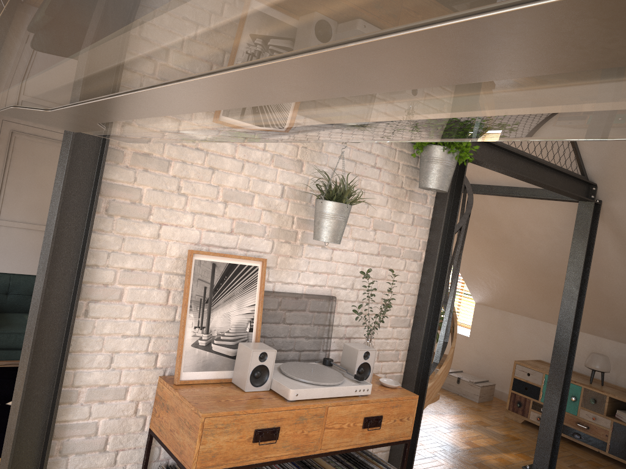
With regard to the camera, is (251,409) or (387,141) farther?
(251,409)

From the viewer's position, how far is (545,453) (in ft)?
14.9

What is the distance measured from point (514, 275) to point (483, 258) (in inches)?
15.3

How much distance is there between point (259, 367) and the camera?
2447 mm

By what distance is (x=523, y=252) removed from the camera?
19.1ft

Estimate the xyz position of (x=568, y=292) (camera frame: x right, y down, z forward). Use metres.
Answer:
(2.17, 0.69, 4.61)

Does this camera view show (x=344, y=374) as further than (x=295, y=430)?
Yes

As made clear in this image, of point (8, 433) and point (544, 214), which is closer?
point (8, 433)

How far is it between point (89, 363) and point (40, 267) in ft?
1.50

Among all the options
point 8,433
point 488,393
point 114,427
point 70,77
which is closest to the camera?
point 70,77

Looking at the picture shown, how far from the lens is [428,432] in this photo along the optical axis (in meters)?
5.10

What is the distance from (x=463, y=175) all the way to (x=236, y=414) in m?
2.10

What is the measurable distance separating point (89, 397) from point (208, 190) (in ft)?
3.30

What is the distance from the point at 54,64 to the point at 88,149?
1.92m

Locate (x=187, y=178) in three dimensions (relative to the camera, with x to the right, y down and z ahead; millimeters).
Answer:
(-559, -150, 2422)

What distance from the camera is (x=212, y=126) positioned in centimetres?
48

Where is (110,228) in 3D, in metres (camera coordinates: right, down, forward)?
(-0.84, 0.07, 2.23)

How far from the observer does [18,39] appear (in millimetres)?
289

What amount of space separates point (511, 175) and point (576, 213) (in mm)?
1143

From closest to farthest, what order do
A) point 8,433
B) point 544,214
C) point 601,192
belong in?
point 8,433 → point 601,192 → point 544,214

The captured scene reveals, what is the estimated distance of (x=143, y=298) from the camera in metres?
2.35

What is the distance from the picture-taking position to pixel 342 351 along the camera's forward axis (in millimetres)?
2881

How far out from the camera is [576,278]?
458 centimetres
